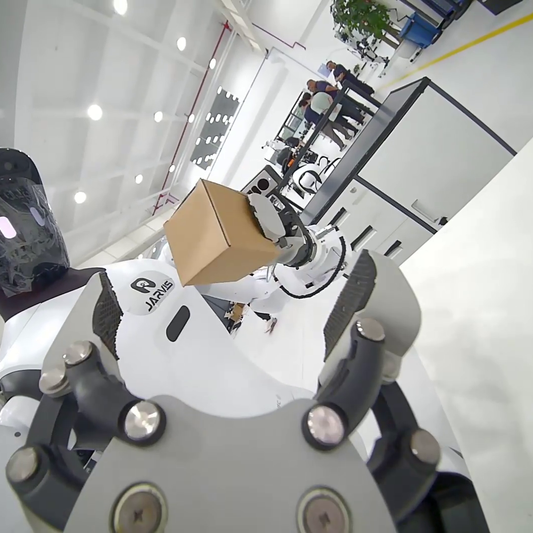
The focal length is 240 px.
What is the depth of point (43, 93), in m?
3.188
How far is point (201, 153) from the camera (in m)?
7.007
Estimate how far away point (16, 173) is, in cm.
35.7
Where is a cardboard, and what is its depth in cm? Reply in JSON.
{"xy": [214, 233], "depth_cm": 22.1}
